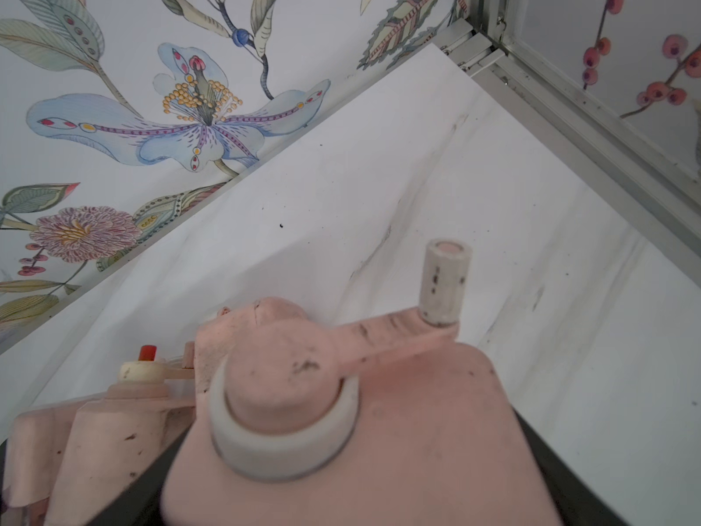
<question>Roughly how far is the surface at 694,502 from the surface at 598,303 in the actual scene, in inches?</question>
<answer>around 3 in</answer>
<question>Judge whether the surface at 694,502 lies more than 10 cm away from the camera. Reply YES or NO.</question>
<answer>YES</answer>
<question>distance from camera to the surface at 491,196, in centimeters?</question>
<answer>around 21 cm</answer>
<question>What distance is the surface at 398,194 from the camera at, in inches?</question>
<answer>around 9 in</answer>
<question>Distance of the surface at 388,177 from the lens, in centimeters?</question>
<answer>around 24 cm</answer>
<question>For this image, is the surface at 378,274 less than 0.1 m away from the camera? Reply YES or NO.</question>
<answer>NO</answer>
